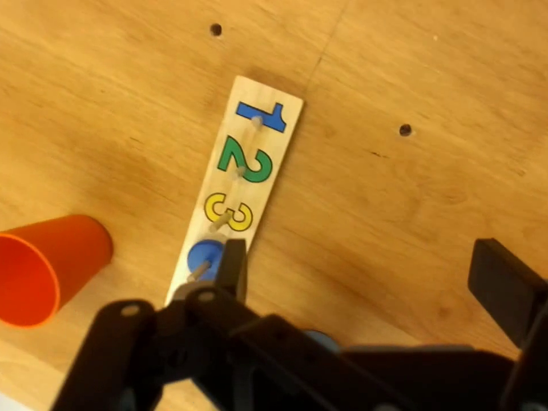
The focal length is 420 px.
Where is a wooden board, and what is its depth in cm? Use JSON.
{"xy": [264, 109], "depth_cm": 31.5}
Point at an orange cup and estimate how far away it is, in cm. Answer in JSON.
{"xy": [17, 263], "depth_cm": 35.3}
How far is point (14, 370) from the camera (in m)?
0.45
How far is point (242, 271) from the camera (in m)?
0.13
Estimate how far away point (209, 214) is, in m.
0.35
